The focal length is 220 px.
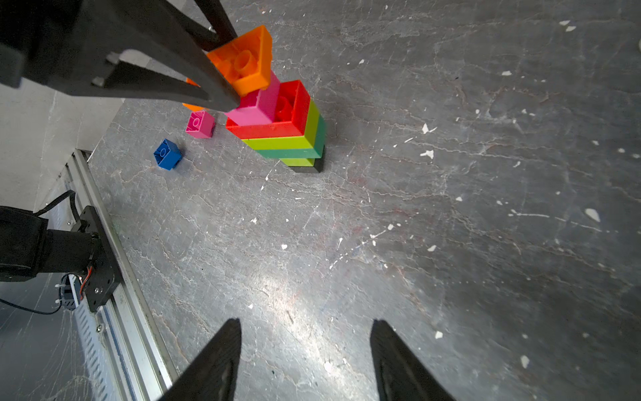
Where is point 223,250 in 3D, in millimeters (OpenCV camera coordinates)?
(-109, 59, 286)

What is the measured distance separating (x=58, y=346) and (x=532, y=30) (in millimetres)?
752

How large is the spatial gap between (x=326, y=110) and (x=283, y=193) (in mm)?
105

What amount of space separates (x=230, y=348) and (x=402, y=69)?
27.3cm

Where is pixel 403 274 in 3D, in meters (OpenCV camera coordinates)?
(0.082, 0.060, 0.197)

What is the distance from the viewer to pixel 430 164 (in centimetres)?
20.8

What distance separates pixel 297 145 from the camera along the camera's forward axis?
195 millimetres

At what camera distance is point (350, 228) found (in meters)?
0.23

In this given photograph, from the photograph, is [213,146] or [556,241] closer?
[556,241]

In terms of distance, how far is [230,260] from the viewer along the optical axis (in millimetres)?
278

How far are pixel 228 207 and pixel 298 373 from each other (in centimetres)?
19.5

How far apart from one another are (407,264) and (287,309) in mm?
126

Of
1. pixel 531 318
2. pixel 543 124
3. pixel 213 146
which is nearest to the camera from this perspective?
pixel 531 318

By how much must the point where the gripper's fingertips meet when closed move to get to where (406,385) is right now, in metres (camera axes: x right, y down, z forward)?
(0.027, -0.002, -0.032)

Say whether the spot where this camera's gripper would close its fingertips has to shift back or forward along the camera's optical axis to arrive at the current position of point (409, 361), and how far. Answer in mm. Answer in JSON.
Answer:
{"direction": "back", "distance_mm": 27}

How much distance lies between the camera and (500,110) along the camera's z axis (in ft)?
0.64

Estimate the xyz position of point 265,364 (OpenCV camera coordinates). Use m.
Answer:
(-0.044, 0.155, 0.229)

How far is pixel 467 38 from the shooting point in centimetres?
22.0

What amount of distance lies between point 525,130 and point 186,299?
395 millimetres

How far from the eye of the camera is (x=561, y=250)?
0.16 meters

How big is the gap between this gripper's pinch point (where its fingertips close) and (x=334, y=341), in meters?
0.13

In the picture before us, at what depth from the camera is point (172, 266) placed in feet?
1.05

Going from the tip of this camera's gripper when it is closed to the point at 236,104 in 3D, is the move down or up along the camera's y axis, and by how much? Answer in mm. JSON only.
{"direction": "up", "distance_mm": 105}

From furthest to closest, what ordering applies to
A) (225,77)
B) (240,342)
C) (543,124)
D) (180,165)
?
(180,165), (543,124), (225,77), (240,342)

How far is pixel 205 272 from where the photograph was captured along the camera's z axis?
11.43 inches

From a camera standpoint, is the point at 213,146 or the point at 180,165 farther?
the point at 180,165

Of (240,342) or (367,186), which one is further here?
(367,186)
